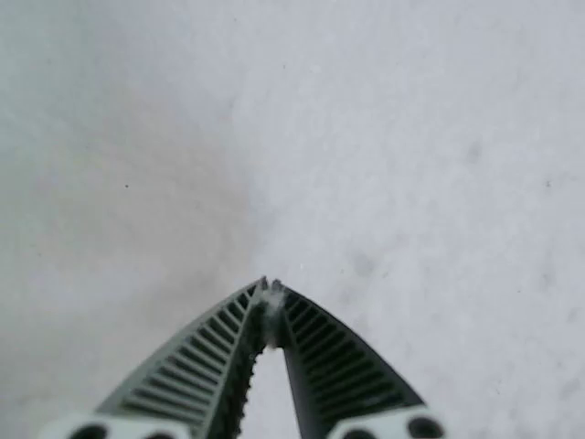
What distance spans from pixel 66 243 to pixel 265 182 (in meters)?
0.071

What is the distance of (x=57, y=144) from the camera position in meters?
0.141

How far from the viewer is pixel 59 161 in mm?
141

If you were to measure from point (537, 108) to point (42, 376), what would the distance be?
0.197 metres

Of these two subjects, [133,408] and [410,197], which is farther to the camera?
[410,197]

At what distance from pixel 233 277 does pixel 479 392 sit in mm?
98

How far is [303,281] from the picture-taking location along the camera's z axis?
14.6 cm

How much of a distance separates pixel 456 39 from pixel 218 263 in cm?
11.5

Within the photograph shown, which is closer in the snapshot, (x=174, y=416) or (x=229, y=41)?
(x=174, y=416)

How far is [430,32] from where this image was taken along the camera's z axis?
14.6cm

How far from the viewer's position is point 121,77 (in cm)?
14.1

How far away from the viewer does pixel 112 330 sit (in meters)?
0.143

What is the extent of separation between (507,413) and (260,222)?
0.372 ft

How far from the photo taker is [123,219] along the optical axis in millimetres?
142

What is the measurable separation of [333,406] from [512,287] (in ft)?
0.325

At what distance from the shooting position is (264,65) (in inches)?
5.65

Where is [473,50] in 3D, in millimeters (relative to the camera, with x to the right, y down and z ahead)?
(65, -60, 147)

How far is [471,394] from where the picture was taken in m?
0.149

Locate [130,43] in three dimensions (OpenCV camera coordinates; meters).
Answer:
(-0.055, -0.060, 0.141)

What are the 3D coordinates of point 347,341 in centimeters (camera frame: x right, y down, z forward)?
(1.3, 2.8, 9.5)
